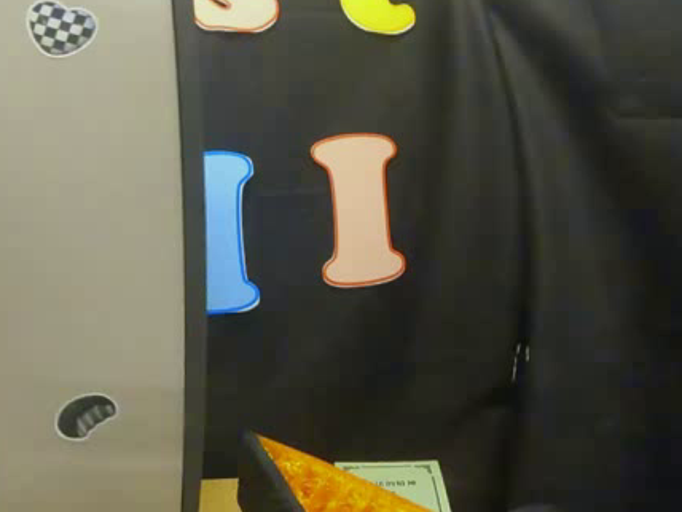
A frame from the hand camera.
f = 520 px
Operator: hey which is further back, the spot at pixel (7, 456) or the spot at pixel (493, 490)
Robot: The spot at pixel (493, 490)
Operator: Can you see whether the spot at pixel (440, 59) or the spot at pixel (37, 374) is farther from the camera?
Robot: The spot at pixel (440, 59)
Operator: depth from camera for the spot at pixel (351, 13)
Robot: 36.5 inches
Operator: Which is closer: the spot at pixel (217, 55), the spot at pixel (375, 34)?
Robot: The spot at pixel (217, 55)
